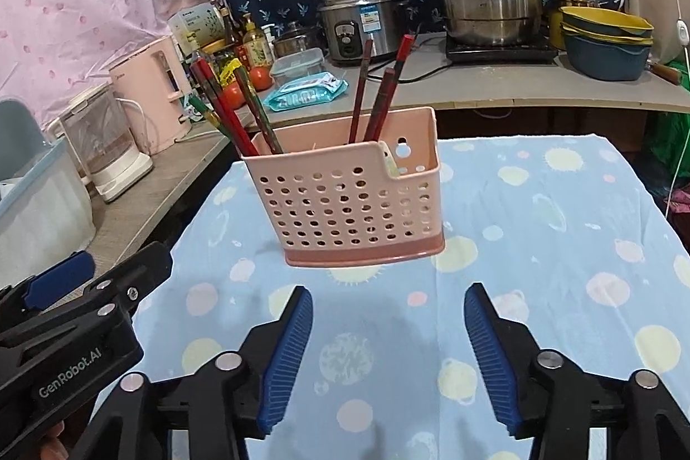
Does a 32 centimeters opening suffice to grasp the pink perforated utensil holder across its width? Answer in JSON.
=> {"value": true}
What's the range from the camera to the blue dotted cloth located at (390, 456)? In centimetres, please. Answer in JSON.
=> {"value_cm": 21.3}
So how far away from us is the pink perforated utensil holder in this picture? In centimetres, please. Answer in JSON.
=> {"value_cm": 32.8}
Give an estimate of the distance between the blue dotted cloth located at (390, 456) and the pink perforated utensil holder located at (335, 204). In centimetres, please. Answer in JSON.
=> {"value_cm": 23.0}
